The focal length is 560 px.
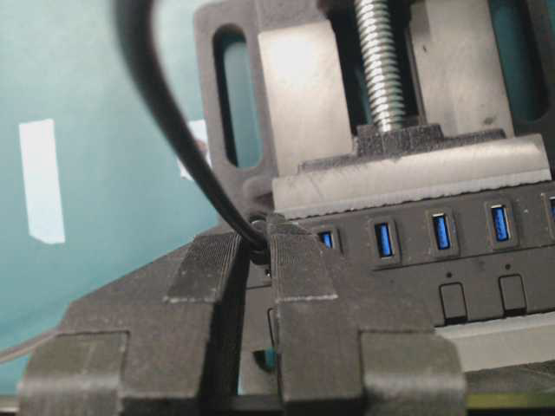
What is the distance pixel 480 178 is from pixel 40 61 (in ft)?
0.727

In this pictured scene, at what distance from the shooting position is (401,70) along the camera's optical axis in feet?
0.819

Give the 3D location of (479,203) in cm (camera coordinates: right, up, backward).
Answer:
(7.4, 0.4, -20.2)

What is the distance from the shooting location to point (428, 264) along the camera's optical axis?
0.661 ft

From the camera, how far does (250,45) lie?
26.6 cm

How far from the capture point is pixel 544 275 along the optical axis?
0.646 ft

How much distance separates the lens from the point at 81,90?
284 millimetres

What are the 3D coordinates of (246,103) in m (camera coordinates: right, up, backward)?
(-0.014, 0.055, -0.276)

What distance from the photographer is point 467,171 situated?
20.4cm

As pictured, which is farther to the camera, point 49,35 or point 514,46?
point 49,35

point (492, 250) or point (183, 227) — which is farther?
point (183, 227)

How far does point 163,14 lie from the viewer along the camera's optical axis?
28.2 cm

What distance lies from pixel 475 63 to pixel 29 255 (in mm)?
225

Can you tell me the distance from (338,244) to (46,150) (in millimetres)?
164

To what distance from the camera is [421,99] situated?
0.236 metres

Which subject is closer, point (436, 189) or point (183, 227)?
point (436, 189)

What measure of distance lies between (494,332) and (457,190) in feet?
0.170
